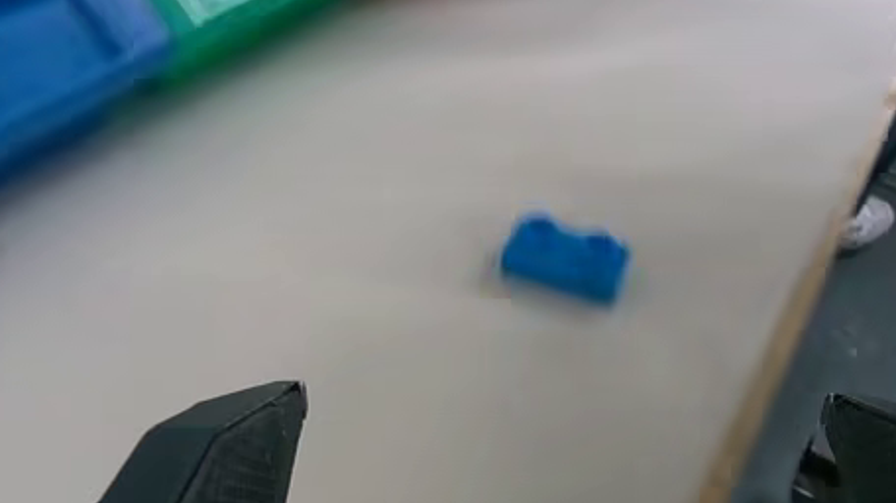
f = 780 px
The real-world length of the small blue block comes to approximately 0.032 m.
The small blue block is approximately 0.016 m in width.
